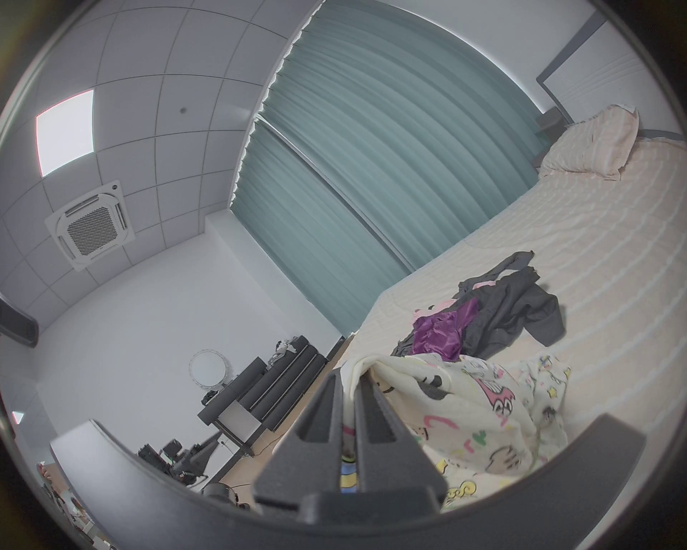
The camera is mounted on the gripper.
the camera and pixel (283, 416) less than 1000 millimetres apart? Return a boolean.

false

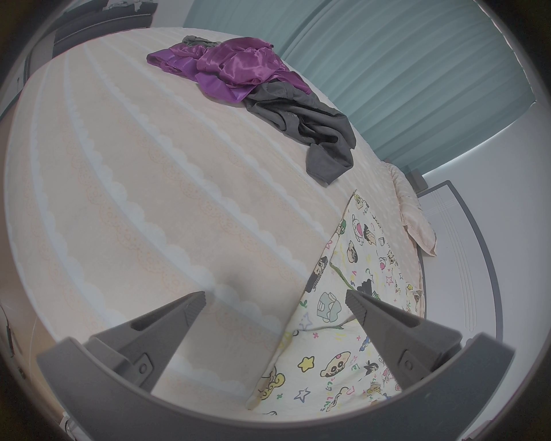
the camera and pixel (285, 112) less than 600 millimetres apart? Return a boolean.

true

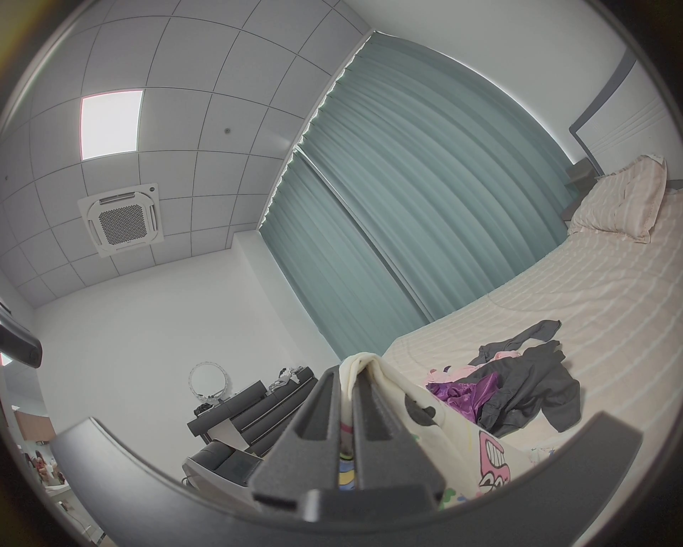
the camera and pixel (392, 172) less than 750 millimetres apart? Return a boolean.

false

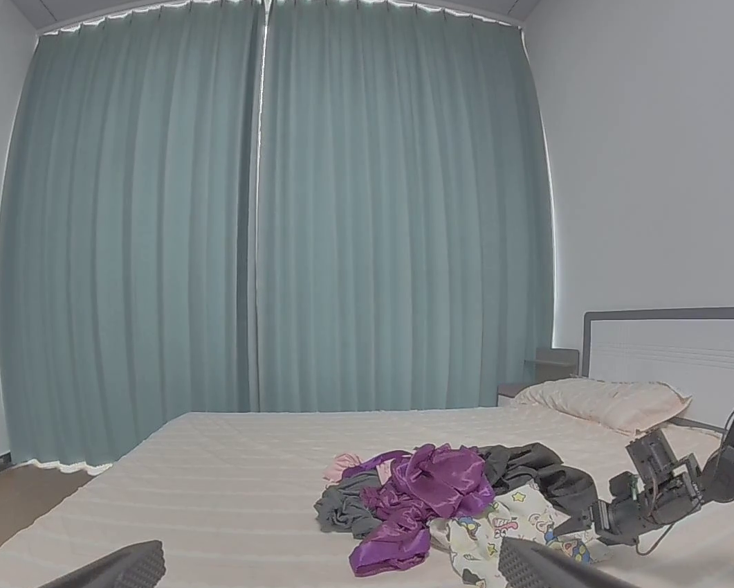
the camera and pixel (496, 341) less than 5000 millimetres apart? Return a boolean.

true

